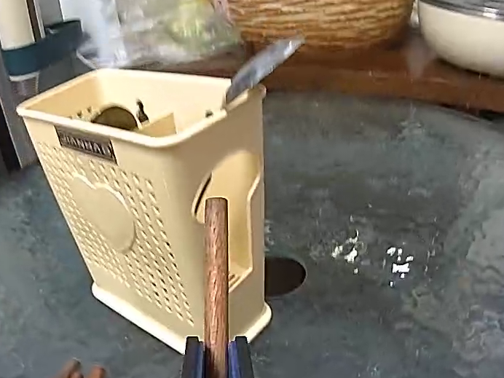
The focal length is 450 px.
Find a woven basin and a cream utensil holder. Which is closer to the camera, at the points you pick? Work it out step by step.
Woven basin: at (328, 9), depth: about 67.1 cm
Cream utensil holder: at (130, 193), depth: about 21.1 cm
Depths: 21.1 < 67.1
Closer: cream utensil holder
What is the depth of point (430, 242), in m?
0.331
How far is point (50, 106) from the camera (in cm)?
26.7
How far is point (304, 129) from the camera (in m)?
0.529
